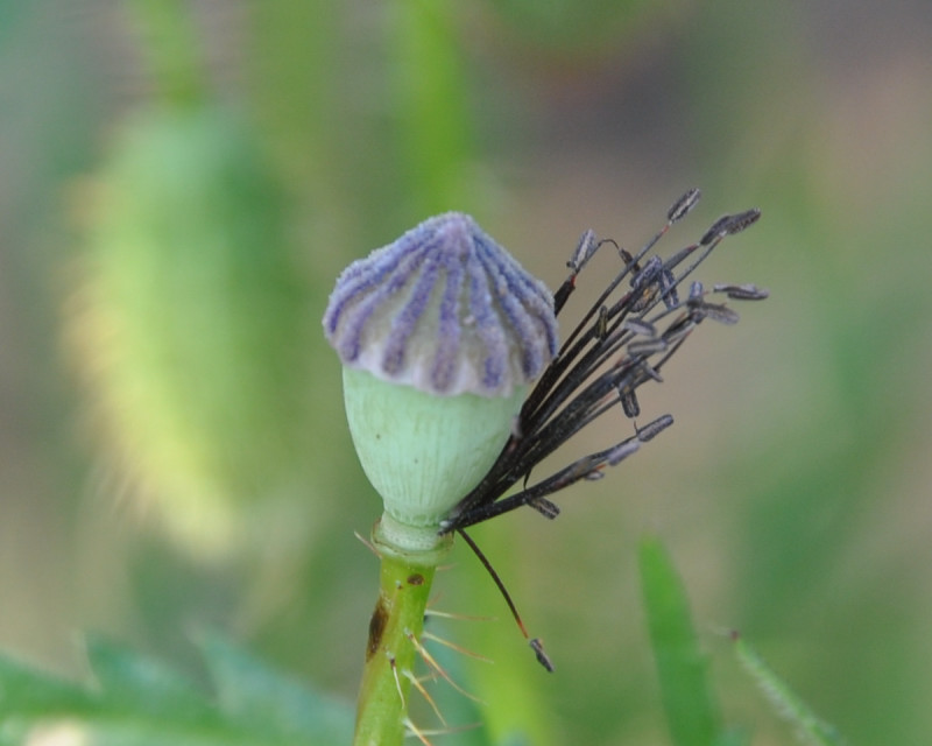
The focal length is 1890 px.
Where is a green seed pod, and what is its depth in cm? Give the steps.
Pixel: (436, 365)
Opposite edges: (408, 547), (459, 213)
Span in the image = √((459 − 408)² + (547 − 213)²) = 338 px
True span ≈ 1.5 cm
Depth = focal length × true span / span in the image = 1890 × 1.5 / 338 = 8.4 cm
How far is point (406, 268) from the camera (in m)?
0.08
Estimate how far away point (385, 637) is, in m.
0.09
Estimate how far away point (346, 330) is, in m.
0.08
